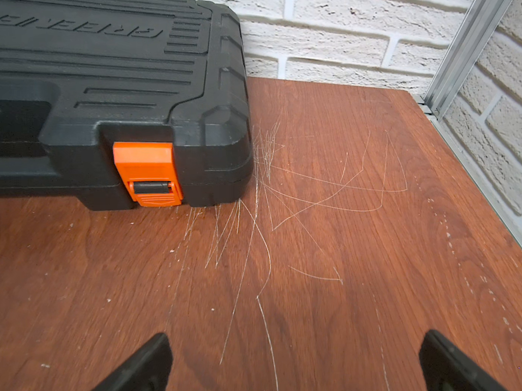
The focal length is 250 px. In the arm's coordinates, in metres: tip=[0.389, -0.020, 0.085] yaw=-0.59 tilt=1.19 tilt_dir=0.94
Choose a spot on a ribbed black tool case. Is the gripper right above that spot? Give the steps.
Ribbed black tool case: pixel (98, 87)
Where the gripper would land: (286, 380)
Offset right in the picture ≈ -0.136 m
Offset up in the picture ≈ 0.140 m
Picture right, in the arm's axes = (cos(yaw), sin(yaw)) = (cos(-0.59), sin(-0.59)) = (0.831, -0.556)
Picture up, in the arm's axes = (-sin(yaw), cos(yaw)) = (0.556, 0.831)
Move = offset right × picture right + offset up × picture up = -0.136 × (0.831, -0.556) + 0.140 × (0.556, 0.831) = (-0.035, 0.192) m
Goal = tip + move = (0.389, -0.020) + (-0.035, 0.192) = (0.354, 0.172) m
Distance to move = √((-0.035)² + 0.192²) = 0.195 m
Lined up (within 0.02 m)? 0.195 ≥ 0.02, so no
